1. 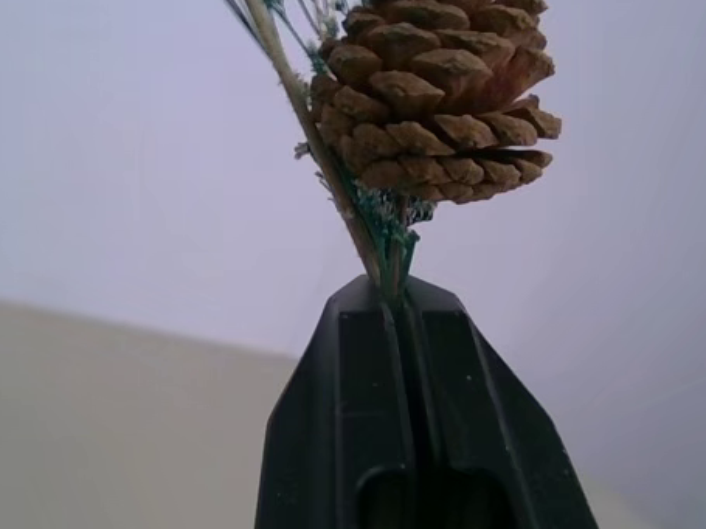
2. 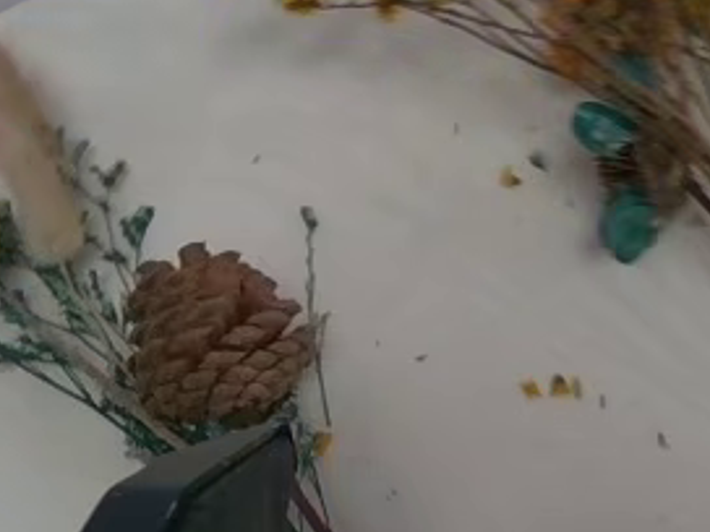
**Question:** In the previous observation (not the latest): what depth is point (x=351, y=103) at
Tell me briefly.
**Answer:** Close to 8.9 cm.

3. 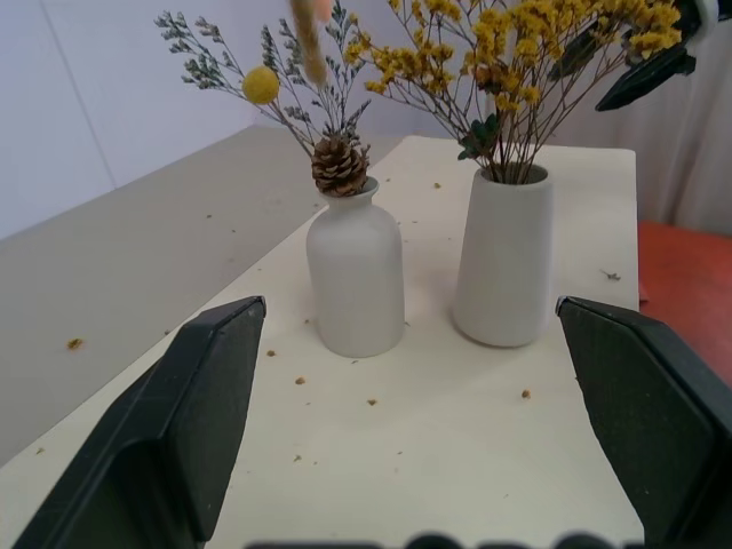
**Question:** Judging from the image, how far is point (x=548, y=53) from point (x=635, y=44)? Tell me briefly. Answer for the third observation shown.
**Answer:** Close to 4.1 cm.

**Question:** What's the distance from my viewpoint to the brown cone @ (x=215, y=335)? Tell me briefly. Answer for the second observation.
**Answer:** 22.4 cm, roughly.

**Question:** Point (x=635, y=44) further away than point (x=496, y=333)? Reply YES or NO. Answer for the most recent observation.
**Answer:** NO

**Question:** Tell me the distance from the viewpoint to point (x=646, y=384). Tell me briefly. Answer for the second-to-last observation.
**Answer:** The depth is 22.8 cm.

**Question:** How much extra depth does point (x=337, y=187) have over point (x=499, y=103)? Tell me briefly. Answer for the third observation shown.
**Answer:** 5.0 cm.

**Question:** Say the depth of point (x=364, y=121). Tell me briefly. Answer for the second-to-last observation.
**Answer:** Looks like 28.9 cm.

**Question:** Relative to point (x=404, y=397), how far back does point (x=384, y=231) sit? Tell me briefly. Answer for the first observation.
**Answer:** Point (x=384, y=231) is 2.4 cm farther back.

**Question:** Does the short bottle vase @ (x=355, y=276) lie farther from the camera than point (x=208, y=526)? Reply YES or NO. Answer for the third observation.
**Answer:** YES

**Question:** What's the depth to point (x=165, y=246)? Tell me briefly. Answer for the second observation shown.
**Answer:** Roughly 27.5 cm from the viewpoint.

